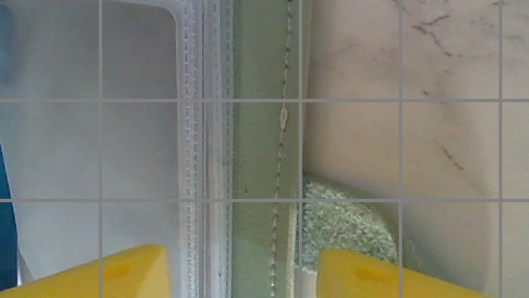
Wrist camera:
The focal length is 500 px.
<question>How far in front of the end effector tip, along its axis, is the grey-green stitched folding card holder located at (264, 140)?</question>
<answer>~0.010 metres.</answer>
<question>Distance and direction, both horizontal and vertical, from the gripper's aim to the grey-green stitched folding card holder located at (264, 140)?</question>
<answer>0.004 metres to the right, 0.023 metres up.</answer>
